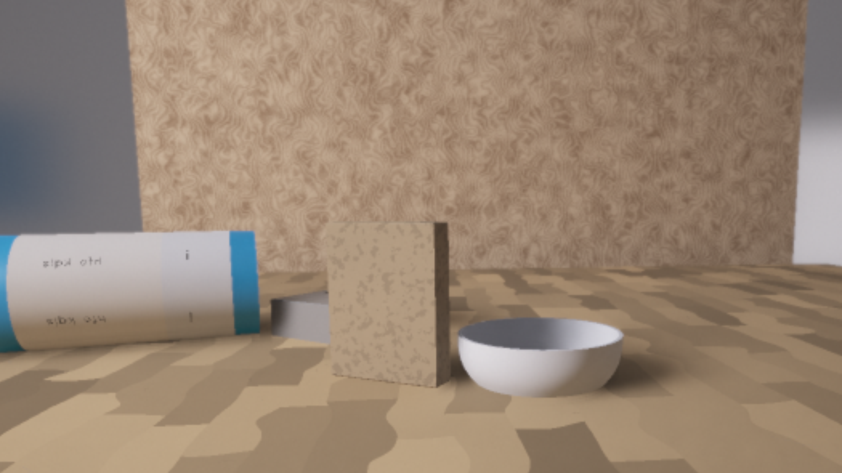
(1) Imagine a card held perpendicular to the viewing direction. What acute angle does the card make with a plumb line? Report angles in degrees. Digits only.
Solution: 3
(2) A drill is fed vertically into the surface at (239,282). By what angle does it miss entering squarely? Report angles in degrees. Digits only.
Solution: 84
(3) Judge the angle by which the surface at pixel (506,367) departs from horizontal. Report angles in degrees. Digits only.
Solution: 80
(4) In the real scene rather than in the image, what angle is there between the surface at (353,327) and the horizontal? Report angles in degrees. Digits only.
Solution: 90
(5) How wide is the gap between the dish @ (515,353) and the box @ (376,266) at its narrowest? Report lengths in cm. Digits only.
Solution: 0.4
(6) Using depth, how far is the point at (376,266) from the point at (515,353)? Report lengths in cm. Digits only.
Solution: 7.8
